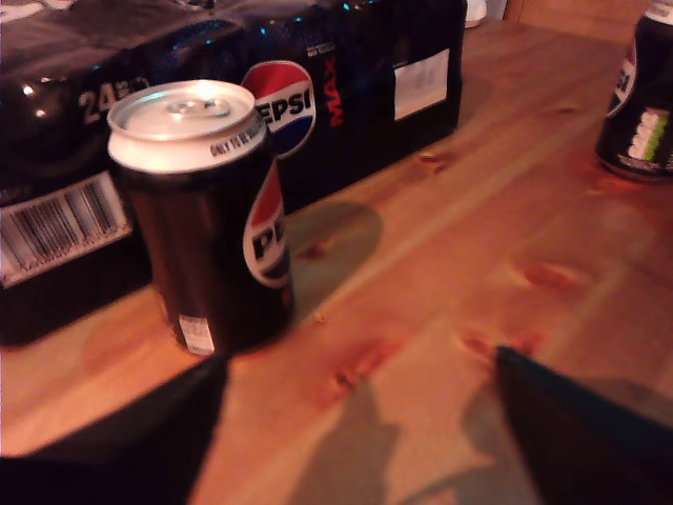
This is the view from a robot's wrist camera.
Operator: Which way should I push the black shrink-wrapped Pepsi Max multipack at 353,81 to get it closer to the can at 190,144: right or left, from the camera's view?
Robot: Left.
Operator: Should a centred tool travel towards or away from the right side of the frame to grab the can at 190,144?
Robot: Away from.
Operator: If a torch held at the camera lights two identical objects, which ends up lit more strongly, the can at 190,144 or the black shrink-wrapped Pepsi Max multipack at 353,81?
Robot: The can.
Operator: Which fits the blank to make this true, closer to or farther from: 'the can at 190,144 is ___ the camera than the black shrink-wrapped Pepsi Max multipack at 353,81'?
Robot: Closer to.
